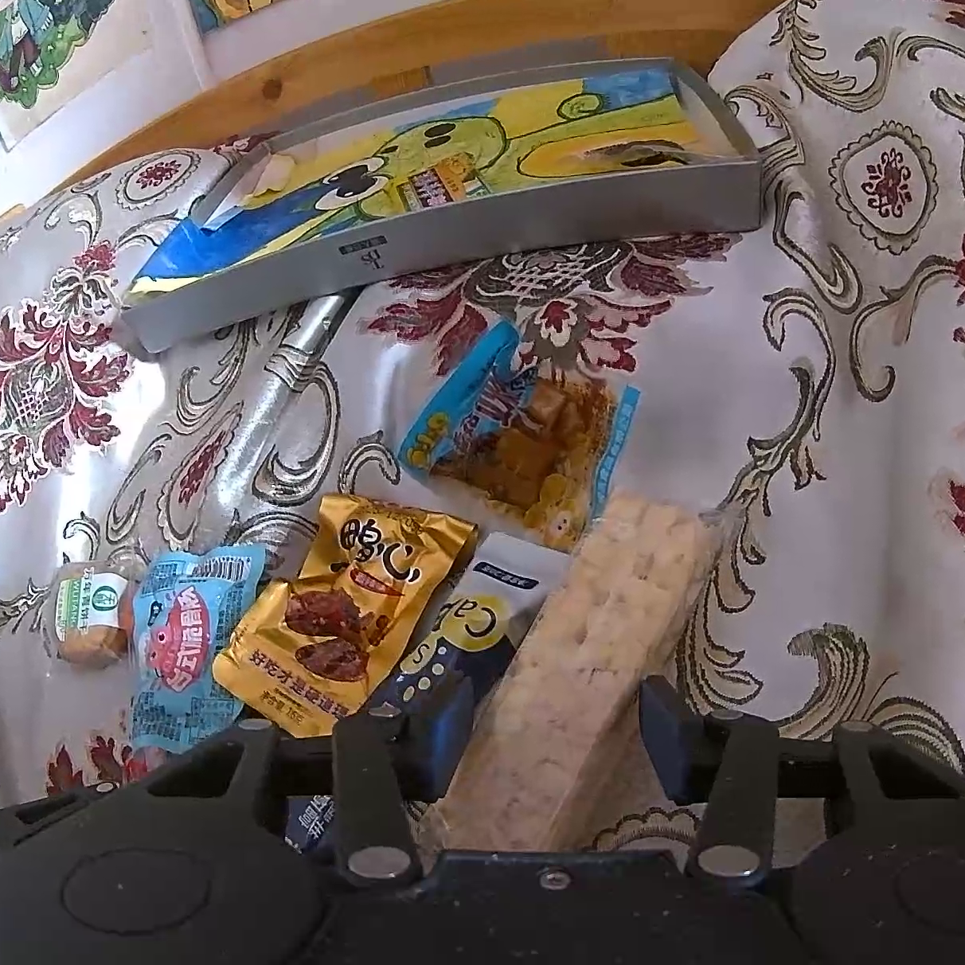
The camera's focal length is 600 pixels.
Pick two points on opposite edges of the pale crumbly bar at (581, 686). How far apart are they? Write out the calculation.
True size: about 3.4 cm
Edges: (517, 653), (626, 710)
Size in the image = sqrt((626 - 517)^2 + (710 - 653)^2) = 123 px
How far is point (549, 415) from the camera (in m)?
0.22
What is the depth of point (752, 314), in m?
0.20
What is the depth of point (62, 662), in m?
0.22
